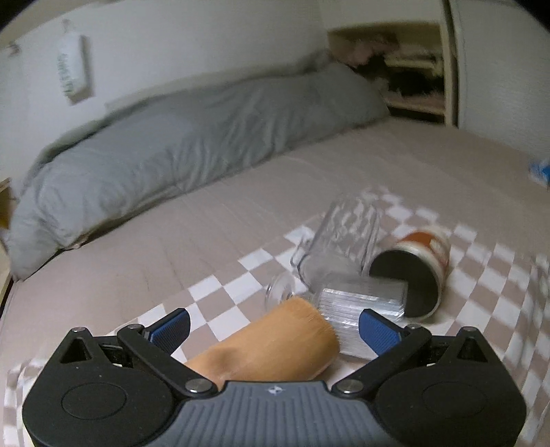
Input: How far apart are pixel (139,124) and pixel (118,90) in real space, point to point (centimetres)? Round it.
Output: 30
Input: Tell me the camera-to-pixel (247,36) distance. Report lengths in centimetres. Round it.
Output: 103
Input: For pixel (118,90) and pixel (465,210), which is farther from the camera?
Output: pixel (118,90)
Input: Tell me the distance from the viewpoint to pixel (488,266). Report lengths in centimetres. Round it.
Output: 27
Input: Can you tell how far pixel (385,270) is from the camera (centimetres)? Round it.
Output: 24
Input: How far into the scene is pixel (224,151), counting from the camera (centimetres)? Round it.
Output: 87
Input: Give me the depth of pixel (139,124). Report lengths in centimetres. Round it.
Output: 80
